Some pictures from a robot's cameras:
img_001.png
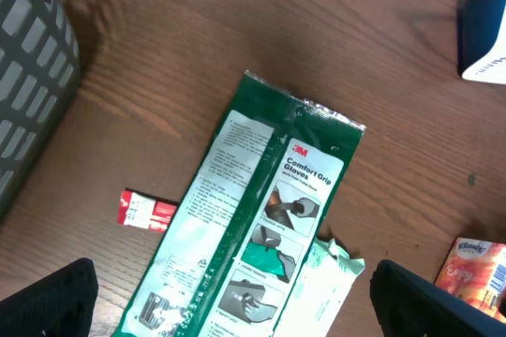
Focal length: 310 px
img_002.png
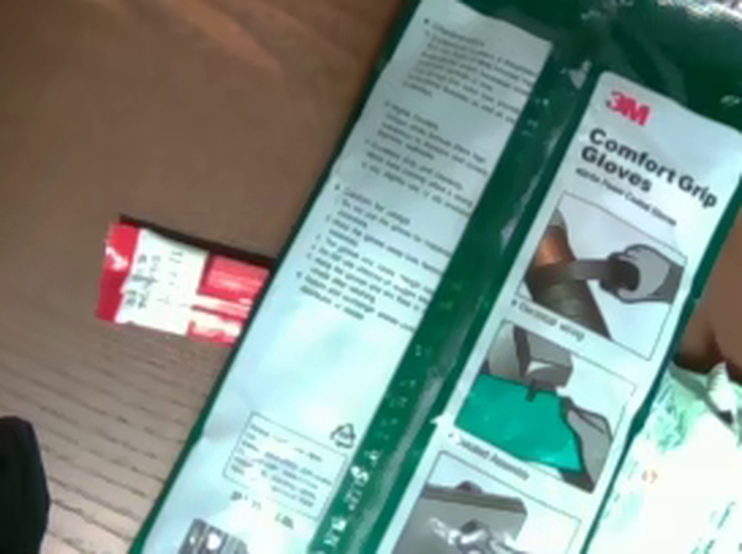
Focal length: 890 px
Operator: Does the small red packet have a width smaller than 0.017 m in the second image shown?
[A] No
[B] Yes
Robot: [A]
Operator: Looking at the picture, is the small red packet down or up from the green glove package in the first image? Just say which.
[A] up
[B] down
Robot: [A]
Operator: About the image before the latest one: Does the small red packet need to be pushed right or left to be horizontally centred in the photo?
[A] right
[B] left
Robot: [A]
